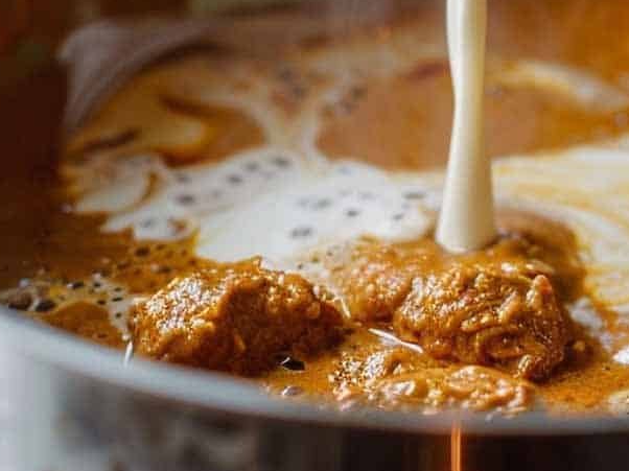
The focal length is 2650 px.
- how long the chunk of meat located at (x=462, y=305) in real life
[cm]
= 4.7
